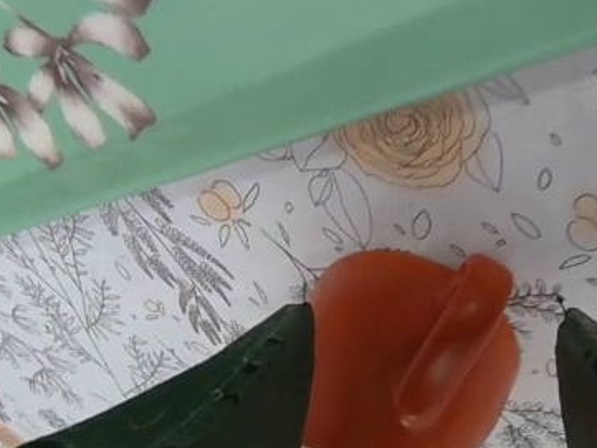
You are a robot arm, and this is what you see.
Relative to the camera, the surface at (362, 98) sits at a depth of 150 mm.
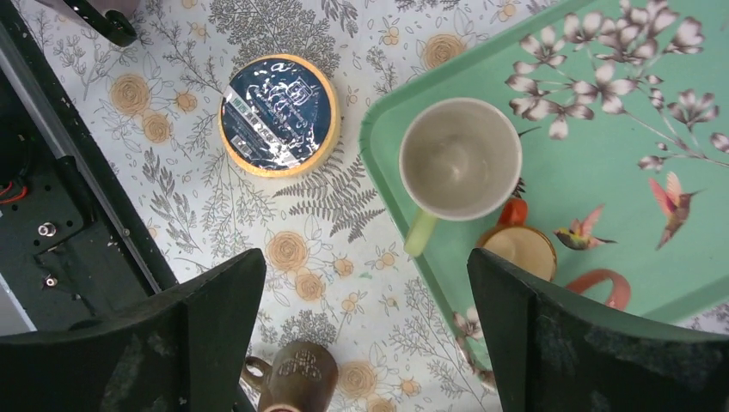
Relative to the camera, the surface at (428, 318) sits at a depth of 366 mm.
